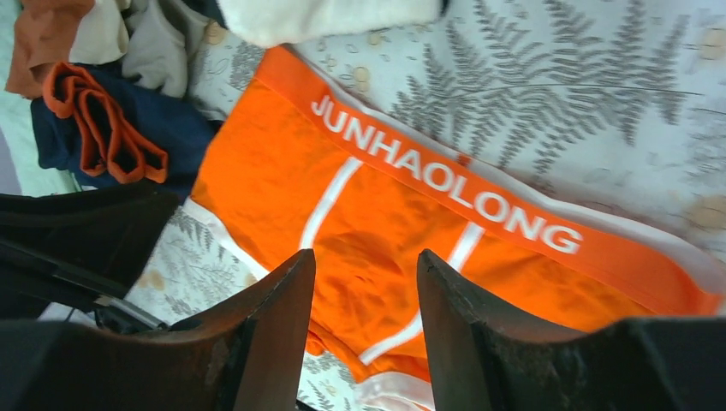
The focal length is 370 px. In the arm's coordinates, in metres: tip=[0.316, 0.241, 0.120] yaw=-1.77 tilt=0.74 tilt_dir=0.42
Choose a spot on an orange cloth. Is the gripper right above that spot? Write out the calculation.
Orange cloth: pixel (119, 153)
Where the gripper would land: (443, 195)
Offset right in the image ≈ -0.272 m
Offset up in the image ≈ 0.017 m
Image right, in the arm's axes = (cos(yaw), sin(yaw)) = (cos(-1.77), sin(-1.77)) = (-0.198, -0.980)
Image up, in the arm's axes = (-sin(yaw), cos(yaw)) = (0.980, -0.198)
Move = offset right × image right + offset up × image up = -0.272 × (-0.198, -0.980) + 0.017 × (0.980, -0.198) = (0.071, 0.263) m
Target = tip + move = (0.316, 0.241) + (0.071, 0.263) = (0.387, 0.504) m
Length of the move = √(0.071² + 0.263²) = 0.272 m
Lined up (within 0.02 m)? 0.272 ≥ 0.02, so no
